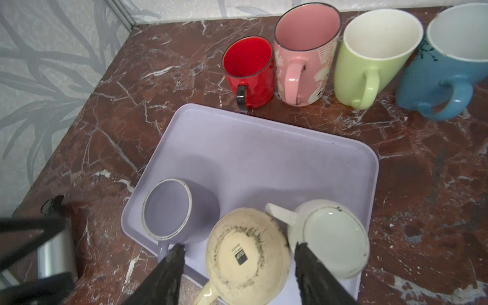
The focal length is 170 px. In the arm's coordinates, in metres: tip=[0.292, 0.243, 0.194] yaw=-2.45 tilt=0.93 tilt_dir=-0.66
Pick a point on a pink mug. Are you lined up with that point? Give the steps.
Pink mug: pixel (306, 58)
Going straight down, the gripper lands at: (261, 245)
Error right in the picture ≈ 0.076 m
Error up in the picture ≈ 0.203 m
Picture right, in the arm's axes = (cos(yaw), sin(yaw)) = (cos(-2.45), sin(-2.45)) = (-0.770, -0.638)
Picture up, in the arm's axes = (-sin(yaw), cos(yaw)) = (0.638, -0.770)
Move = error right * picture right + error up * picture up = 0.076 * (-0.770, -0.638) + 0.203 * (0.638, -0.770) = (0.071, -0.205) m
Goal = tip + move = (0.292, 0.243) + (0.071, -0.205) = (0.363, 0.038) m
Length of the move = sqrt(0.071^2 + (-0.205)^2) = 0.217 m
Lined up (within 0.02 m)? 0.217 >= 0.02, so no
